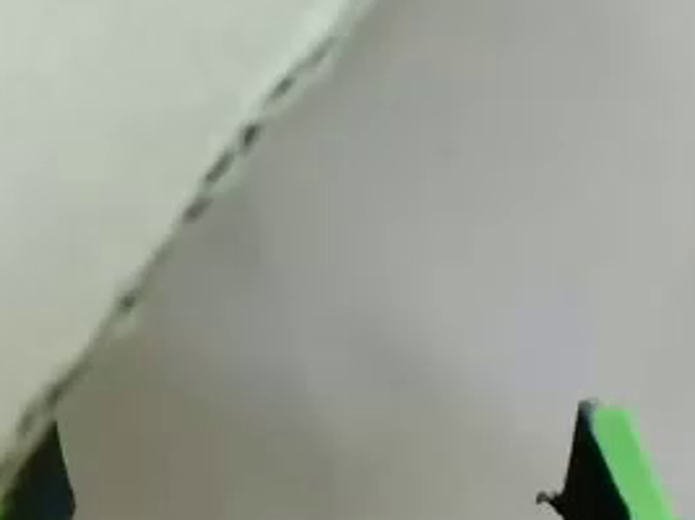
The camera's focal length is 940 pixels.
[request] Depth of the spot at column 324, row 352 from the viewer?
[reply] about 259mm
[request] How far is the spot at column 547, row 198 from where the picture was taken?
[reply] about 275mm
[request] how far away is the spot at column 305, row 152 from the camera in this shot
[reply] about 261mm
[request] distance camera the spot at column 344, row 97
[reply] about 265mm
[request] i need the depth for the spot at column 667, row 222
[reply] about 282mm
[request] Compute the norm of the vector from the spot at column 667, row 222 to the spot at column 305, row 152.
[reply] about 117mm
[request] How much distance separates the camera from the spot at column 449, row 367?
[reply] about 266mm
